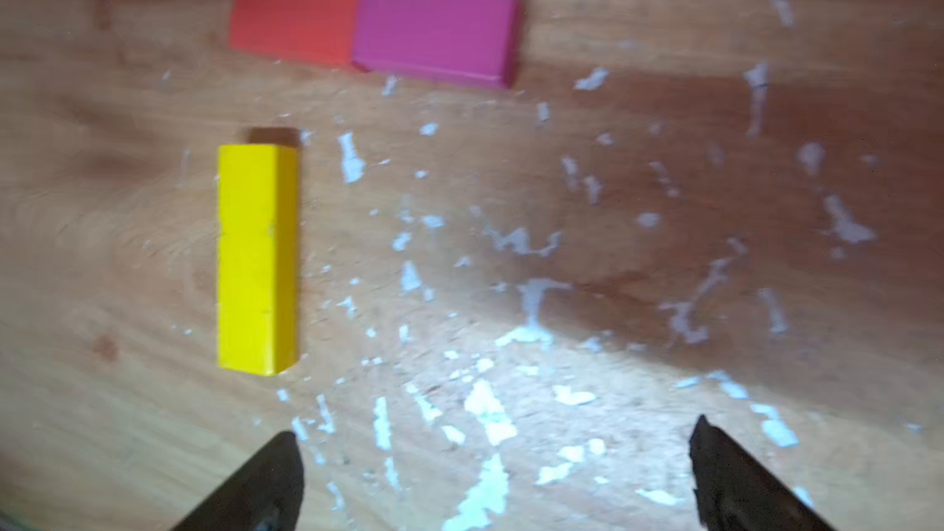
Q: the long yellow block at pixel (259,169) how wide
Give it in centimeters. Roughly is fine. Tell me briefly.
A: Just about 3 centimetres.
